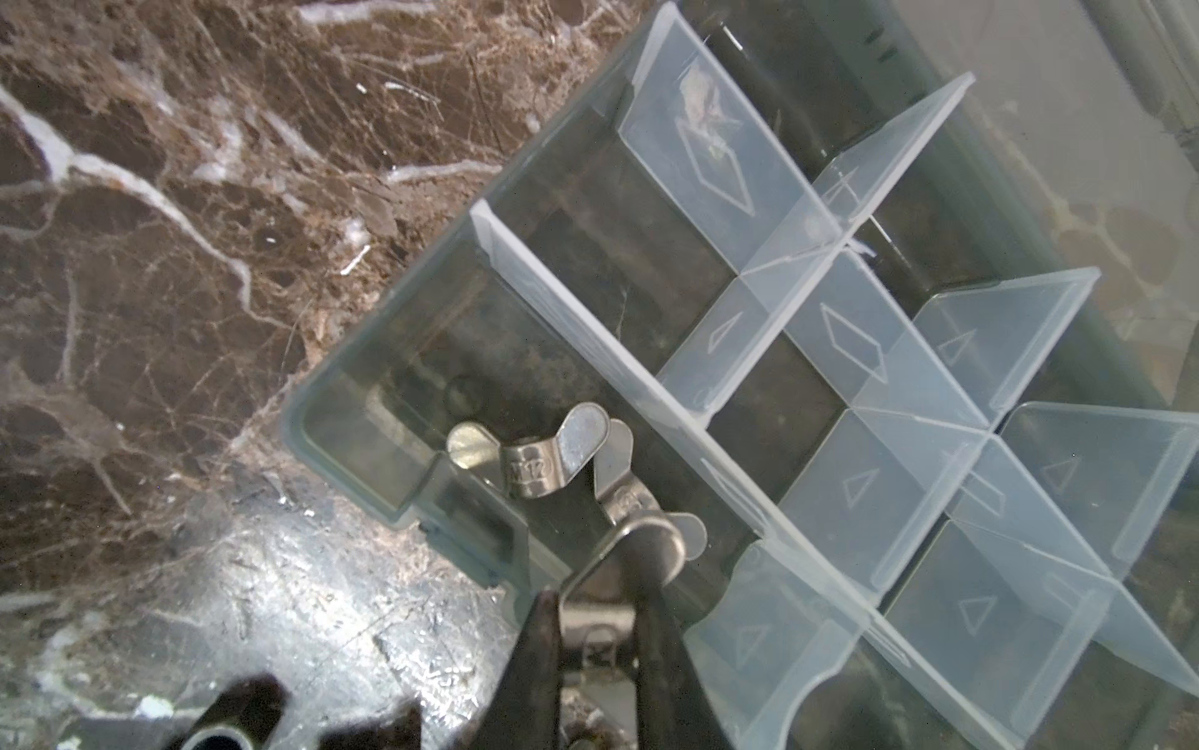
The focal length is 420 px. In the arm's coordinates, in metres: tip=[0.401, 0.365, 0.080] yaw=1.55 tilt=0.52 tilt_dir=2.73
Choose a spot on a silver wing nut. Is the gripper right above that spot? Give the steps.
Silver wing nut: at (647, 545)
Where the gripper would land: (599, 613)
Gap right in the picture ≈ 0.009 m
Gap up in the picture ≈ 0.017 m
Picture right, in the arm's axes = (cos(yaw), sin(yaw)) = (cos(1.55), sin(1.55)) = (0.021, 1.000)
Picture up, in the arm's axes = (-sin(yaw), cos(yaw)) = (-1.000, 0.021)
Move = gap right × picture right + gap up × picture up = 0.009 × (0.021, 1.000) + 0.017 × (-1.000, 0.021) = (-0.017, 0.009) m
Goal = tip + move = (0.401, 0.365) + (-0.017, 0.009) = (0.384, 0.374) m
Length of the move = √((-0.017)² + 0.009²) = 0.019 m
Lined up (within 0.02 m)? 0.019 < 0.02, so yes
